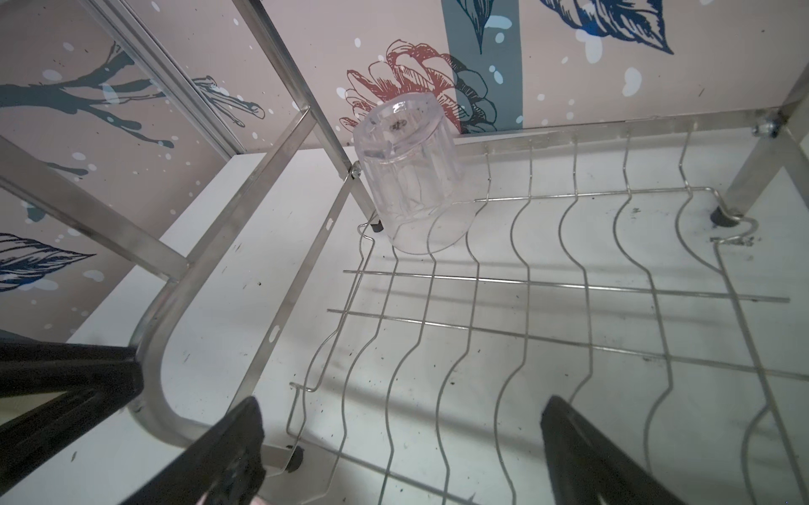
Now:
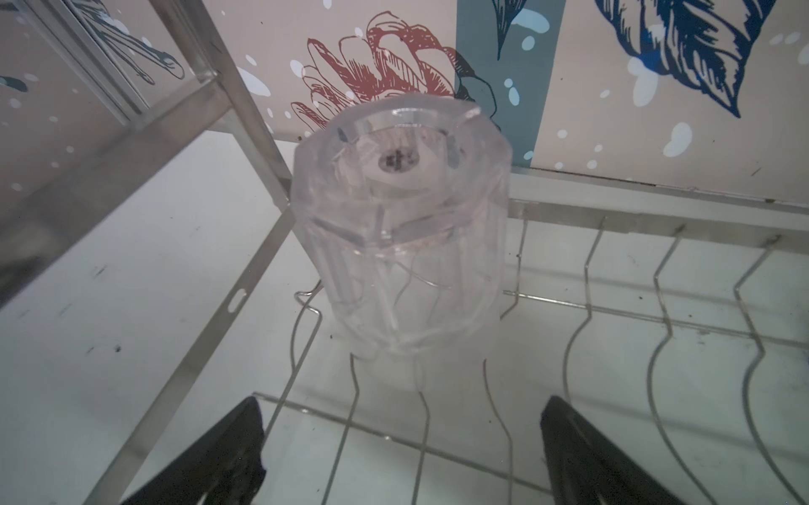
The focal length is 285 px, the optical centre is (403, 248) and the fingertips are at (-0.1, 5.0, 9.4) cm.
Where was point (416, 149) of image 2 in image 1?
[406, 119]
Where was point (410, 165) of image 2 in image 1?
[403, 125]
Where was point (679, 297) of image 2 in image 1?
[636, 178]
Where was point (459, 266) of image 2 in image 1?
[432, 162]
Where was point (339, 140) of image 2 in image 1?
[371, 123]
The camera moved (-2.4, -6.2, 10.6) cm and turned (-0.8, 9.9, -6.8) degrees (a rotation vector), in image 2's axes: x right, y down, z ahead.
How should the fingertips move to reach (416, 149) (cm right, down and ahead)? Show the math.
Same point in image 1: (406, 119)
Lens distortion: small
With the camera's turn undone = (406, 119) rotated by (0.8, -9.9, 6.8) degrees = (372, 111)
Parallax in x = 372 - 416 = -44 px
Pixels from centre = 372 - 403 = -31 px
Depth = (focal length * move right - pixels from centre * move ahead) / parallax = (285 * (-2.4) - (-31) * 10.6) / (-44) = (-684 - (-328.6)) / (-44) = -355.4 / (-44) = 8.1 cm
Right of the camera ~ 0.4 cm
Down from the camera ~ -2.6 cm
From the fingertips = (right, down, depth) - fingertips = (0.4, -2.6, 8.1) - (-0.1, 5.0, 9.4) = (0.5, -7.6, -1.3) cm
Would closing now pinch that exact spot? no
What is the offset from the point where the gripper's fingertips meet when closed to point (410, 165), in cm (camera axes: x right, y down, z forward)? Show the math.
Same point in image 1: (403, 125)
Lens distortion: small, but non-square pixels can throw off triangulation
Estimated depth ~ 8.5 cm
Right of the camera ~ 0.2 cm
Down from the camera ~ -2.3 cm
From the fingertips = (right, down, depth) - fingertips = (0.2, -2.3, 8.5) - (-0.1, 5.0, 9.4) = (0.3, -7.3, -0.9) cm
Would closing now pinch that exact spot? no
